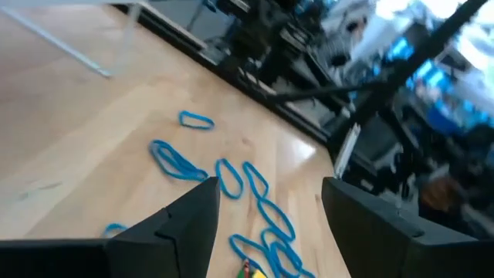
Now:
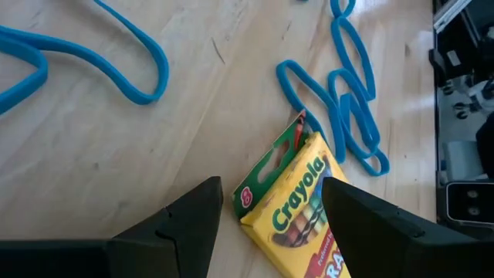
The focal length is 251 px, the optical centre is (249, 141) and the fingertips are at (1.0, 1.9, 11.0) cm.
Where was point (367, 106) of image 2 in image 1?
[290, 245]
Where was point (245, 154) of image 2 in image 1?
out of view
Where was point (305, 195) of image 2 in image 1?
out of view
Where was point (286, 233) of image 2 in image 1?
out of view
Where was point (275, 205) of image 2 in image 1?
out of view
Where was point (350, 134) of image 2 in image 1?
[281, 265]
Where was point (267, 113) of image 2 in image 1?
[227, 266]
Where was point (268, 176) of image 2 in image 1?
out of view
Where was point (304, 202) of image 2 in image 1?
out of view
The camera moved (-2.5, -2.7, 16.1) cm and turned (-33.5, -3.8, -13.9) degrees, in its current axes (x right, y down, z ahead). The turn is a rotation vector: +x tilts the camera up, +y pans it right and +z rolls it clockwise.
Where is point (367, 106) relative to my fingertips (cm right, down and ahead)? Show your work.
In image 1: (290, 245)
Lens distortion: small
Without the rotation = (290, 245) rotated by (33.5, 3.8, 13.9) degrees = (297, 102)
Parallax in x = 297 − 367 = -70 px
Pixels from centre = 297 − 249 = 48 px
Depth = (focal length × move right − pixels from centre × move ahead) ÷ parallax = (251 × (-2.5) − 48 × 16.1) ÷ (-70) = (-627.5 − 772.8) ÷ (-70) = -1400.3 ÷ (-70) = 20.0 cm
Right of the camera = (x − centre x) × depth ÷ focal length = (367 − 249) × 20.0 ÷ 251 = 9.4 cm
Down from the camera = (y − centre y) × depth ÷ focal length = (106 − 141) × 20.0 ÷ 251 = -2.8 cm
From the fingertips = (right, down, depth) − fingertips = (9.4, -2.8, 20.0) − (1.0, 1.9, 11.0) = (8.4, -4.7, 9.0) cm
If I closed now, would that point be between the fingertips? no
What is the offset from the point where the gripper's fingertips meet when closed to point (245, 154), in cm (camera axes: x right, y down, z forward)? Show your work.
In image 1: out of view, so can't triangulate
Depth ≈ 12.3 cm
Right of the camera = (x − centre x) × depth ÷ focal length = (245 − 249) × 12.3 ÷ 251 = -0.2 cm
Down from the camera = (y − centre y) × depth ÷ focal length = (154 − 141) × 12.3 ÷ 251 = 0.6 cm
From the fingertips = (right, down, depth) − fingertips = (-0.2, 0.6, 12.3) − (1.0, 1.9, 11.0) = (-1.2, -1.3, 1.3) cm
If I closed now, would that point be between the fingertips? no
